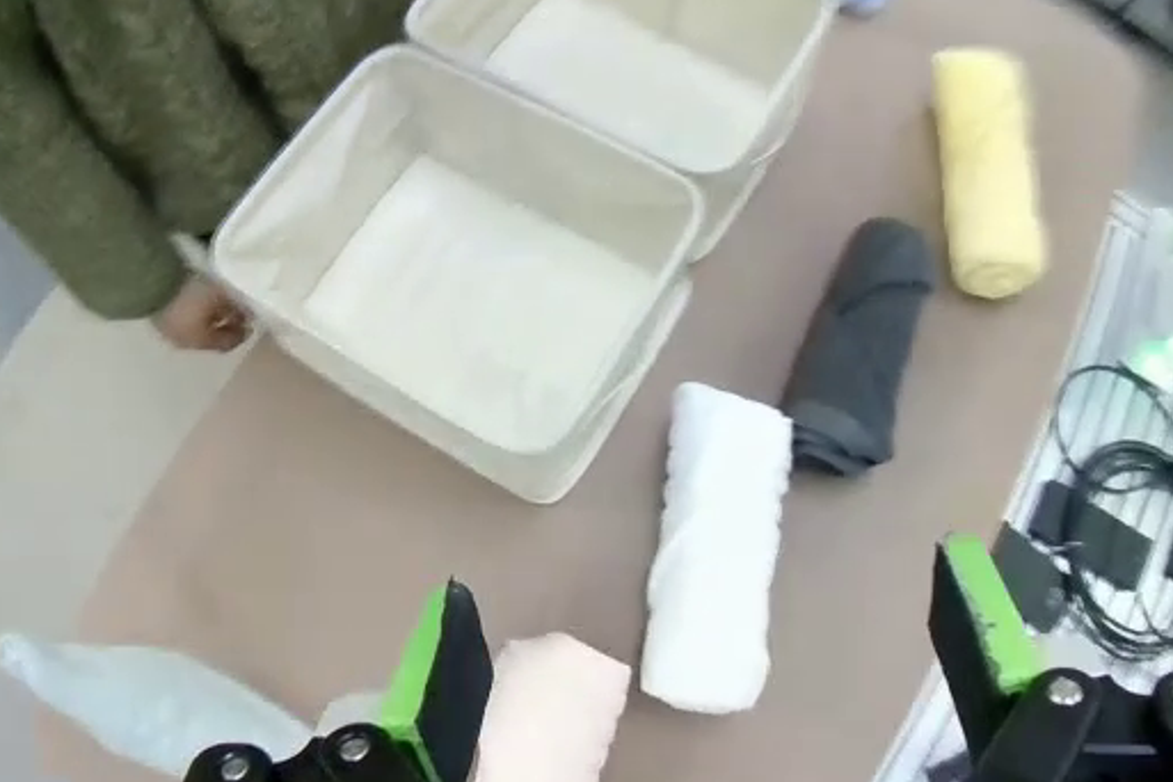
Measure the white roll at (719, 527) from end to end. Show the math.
Real size ~ 21.1 cm
Edge pixels: (700, 712), (733, 396)
Size in the image = sqrt((733 - 700)**2 + (712 - 396)**2) = 318 px
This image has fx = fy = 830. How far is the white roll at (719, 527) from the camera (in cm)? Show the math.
Depth = focal length * real size / size in the image = 830 * 21.1 / 318 = 55.1 cm
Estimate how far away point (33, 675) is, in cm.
36.1
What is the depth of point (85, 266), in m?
0.584
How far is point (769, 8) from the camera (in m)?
0.655
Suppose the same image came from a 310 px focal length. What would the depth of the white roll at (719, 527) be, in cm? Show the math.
Depth = focal length * real size / size in the image = 310 * 21.1 / 318 = 20.6 cm
